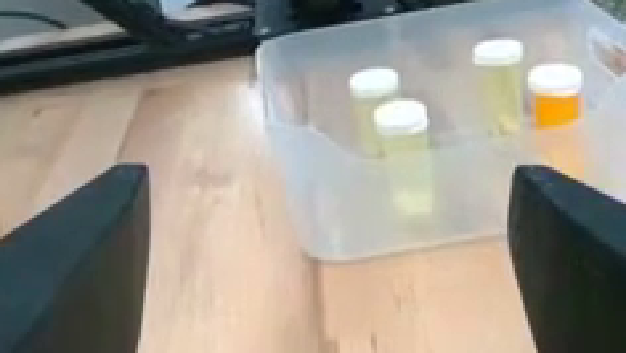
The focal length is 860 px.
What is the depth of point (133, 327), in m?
0.096
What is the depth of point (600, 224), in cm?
8.7
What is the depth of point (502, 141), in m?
0.413
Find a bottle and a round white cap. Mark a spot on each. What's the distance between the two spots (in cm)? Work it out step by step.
Bottle: at (404, 115), depth ≈ 43.1 cm
Round white cap: at (558, 80), depth ≈ 43.9 cm
Offset in the image plane ≈ 8.2 cm
Depth offset = 43.9 - 43.1 = 0.8 cm
Distance = √(offset in the image plane² + depth offset²) = √(8.2² + 0.8²) = 8.2 cm
